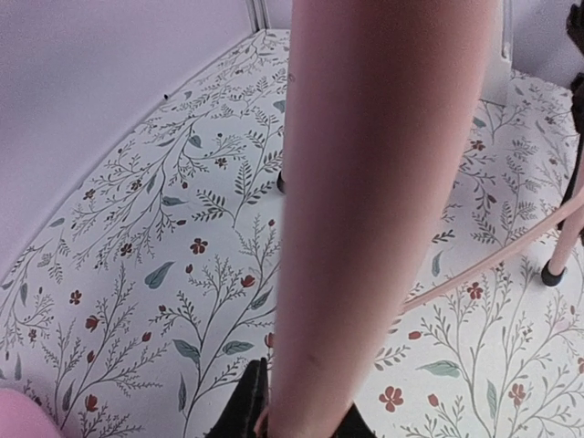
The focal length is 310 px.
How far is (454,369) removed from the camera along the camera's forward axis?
17.8cm

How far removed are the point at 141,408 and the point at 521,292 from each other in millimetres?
311

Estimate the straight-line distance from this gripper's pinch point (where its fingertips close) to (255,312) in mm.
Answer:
138

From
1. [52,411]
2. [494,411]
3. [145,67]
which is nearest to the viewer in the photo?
[494,411]

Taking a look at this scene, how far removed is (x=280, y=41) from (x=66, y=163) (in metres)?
0.433

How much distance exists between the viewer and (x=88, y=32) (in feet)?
1.042

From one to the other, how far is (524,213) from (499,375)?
157mm

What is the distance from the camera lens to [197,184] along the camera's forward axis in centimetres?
31.9

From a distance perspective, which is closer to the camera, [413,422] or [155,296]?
[413,422]

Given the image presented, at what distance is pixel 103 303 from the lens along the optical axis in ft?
0.805

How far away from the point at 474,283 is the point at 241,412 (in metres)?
0.218

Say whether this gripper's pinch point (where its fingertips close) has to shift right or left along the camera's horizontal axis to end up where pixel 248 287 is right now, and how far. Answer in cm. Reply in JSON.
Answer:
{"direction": "left", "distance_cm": 3.2}

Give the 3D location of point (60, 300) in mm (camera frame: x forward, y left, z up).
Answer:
(252, 234, -88)

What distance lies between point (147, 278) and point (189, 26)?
0.455 meters

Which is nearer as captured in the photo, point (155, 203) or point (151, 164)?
point (155, 203)

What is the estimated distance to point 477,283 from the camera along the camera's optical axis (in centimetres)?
21.2

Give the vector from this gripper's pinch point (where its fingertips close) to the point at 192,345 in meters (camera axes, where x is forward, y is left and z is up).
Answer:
(0.122, 0.074, -0.048)

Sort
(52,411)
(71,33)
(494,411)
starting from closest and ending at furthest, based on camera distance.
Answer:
1. (494,411)
2. (52,411)
3. (71,33)

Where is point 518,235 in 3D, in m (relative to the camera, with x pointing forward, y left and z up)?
(0.229, -0.208, -0.019)

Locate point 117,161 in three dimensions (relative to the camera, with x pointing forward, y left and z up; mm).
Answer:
(372, 232, 73)

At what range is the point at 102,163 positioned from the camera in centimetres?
37.6

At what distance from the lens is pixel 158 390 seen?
7.69 inches

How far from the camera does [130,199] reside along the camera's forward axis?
1.056ft

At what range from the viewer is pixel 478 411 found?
0.155 m

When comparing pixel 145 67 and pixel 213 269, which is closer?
pixel 213 269

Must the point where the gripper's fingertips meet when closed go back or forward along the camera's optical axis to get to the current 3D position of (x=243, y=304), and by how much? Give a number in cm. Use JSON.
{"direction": "forward", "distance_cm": 13.9}

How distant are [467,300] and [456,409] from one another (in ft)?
0.272
